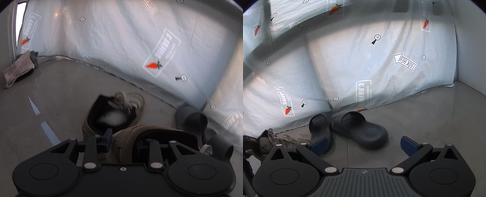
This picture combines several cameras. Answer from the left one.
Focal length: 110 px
* **estimated depth of the spot at pixel (52,191):** 0.034 m
* **depth order the spot at pixel (166,121) vs the spot at pixel (188,97) - farther:** The spot at pixel (188,97)
* **dist the spot at pixel (102,9) to the spot at pixel (28,70):** 0.481 m
* **the spot at pixel (131,23) distance from the spot at pixel (149,78):** 0.267 m
